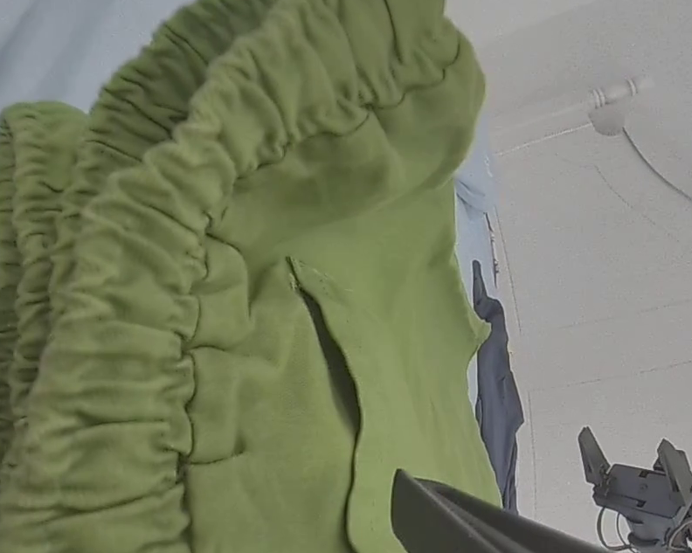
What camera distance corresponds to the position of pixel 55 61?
0.098m

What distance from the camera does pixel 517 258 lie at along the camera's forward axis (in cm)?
119.6

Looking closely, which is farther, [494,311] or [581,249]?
[581,249]

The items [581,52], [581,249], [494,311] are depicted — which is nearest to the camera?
[494,311]

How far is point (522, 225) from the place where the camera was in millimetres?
1226

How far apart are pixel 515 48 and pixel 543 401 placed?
4.132 feet

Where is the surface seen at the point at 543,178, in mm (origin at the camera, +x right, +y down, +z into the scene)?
(550, -257, 1252)

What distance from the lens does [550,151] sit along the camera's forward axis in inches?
50.20

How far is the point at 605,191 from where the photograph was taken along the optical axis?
1.157 m

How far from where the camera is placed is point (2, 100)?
8.0 cm

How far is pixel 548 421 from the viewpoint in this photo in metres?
0.991

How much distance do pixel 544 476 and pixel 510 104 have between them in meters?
1.130

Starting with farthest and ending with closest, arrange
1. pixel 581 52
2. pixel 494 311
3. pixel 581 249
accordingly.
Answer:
pixel 581 52 > pixel 581 249 > pixel 494 311

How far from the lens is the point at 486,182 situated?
88.3cm

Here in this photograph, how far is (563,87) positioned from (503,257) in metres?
0.673

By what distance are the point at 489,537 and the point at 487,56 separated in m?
1.876

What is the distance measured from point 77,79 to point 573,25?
1908mm

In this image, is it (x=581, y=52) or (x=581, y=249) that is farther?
(x=581, y=52)

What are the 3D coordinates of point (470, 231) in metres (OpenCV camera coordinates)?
(0.235, -0.081, 0.878)

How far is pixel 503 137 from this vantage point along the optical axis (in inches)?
53.86

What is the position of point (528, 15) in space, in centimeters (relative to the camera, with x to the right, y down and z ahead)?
(73.9, -94.6, 159.8)

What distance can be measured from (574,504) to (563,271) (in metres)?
0.523
